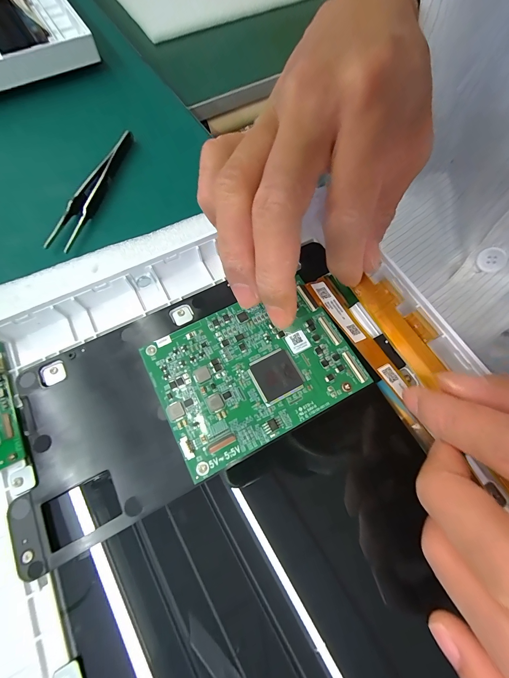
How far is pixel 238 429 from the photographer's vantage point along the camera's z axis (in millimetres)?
132

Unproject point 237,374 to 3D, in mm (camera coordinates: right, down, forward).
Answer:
(-9, 17, 142)

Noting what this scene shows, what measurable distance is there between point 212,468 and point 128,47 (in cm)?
43.4

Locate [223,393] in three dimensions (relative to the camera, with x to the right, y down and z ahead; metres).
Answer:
(-0.015, 0.026, 0.138)

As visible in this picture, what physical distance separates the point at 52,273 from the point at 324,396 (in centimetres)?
17.6

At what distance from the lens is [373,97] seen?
0.098 metres

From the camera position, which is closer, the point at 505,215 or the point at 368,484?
the point at 368,484

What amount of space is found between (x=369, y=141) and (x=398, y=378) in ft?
0.335

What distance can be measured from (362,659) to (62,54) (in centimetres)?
179.4

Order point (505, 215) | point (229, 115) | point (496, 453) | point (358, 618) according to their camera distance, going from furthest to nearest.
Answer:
point (358, 618), point (229, 115), point (505, 215), point (496, 453)

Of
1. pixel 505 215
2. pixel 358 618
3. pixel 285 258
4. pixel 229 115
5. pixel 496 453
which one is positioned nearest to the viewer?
pixel 496 453

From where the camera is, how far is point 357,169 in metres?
0.109

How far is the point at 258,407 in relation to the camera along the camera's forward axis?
0.447 ft

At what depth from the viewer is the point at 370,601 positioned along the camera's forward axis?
4.123 feet

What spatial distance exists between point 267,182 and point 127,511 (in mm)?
144

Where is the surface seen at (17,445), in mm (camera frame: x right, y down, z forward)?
(-109, 49, 134)

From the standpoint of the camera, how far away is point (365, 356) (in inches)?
5.78

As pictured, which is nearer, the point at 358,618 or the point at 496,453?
the point at 496,453

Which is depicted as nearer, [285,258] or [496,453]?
[496,453]

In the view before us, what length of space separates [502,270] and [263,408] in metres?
0.227

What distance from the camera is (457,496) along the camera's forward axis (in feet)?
0.278

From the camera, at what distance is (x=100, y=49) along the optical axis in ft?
0.887

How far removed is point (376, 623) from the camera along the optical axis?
3.959 ft
